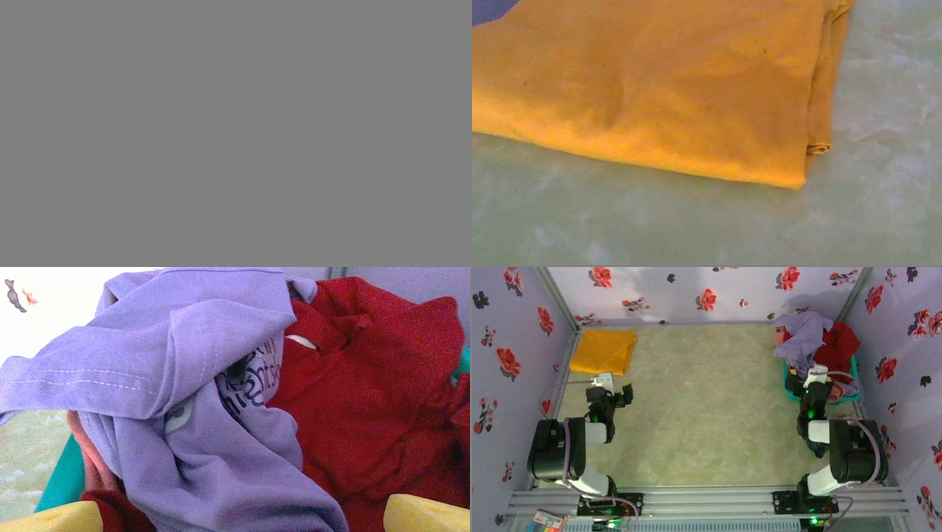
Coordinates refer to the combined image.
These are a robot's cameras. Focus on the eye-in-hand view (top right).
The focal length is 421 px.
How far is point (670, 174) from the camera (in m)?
0.219
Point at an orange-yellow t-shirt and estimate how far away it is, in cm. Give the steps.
Location: (660, 62)
Endpoints: (481, 25), (836, 75)
Size in the image = √((836 − 481)² + (75 − 25)²) = 359 px
True size ≈ 21.8 cm
Depth = focal length × true size ÷ size in the image = 421 × 21.8 ÷ 359 = 25.6 cm
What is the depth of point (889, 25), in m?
0.312
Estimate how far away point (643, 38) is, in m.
0.264
